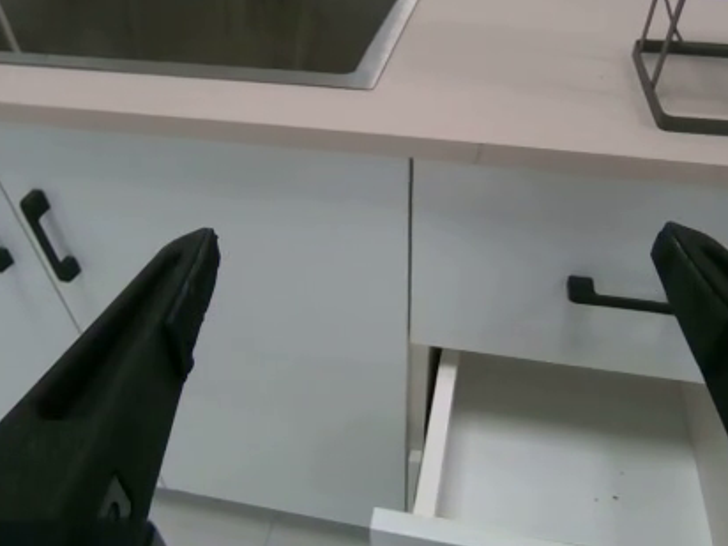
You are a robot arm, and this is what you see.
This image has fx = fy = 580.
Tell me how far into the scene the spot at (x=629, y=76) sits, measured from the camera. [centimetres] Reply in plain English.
The estimated depth of the spot at (x=629, y=76) from the camera is 45.9 cm.
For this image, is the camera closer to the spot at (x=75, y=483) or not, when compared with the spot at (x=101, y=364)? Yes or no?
yes
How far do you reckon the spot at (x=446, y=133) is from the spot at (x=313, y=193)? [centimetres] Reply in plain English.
The distance separating the spot at (x=446, y=133) and the spot at (x=313, y=193) is roughly 12.0 cm.
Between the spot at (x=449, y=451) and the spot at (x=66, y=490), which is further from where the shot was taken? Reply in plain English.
In terms of distance to the camera, between the spot at (x=66, y=490) and the spot at (x=449, y=451) the larger belongs to the spot at (x=449, y=451).
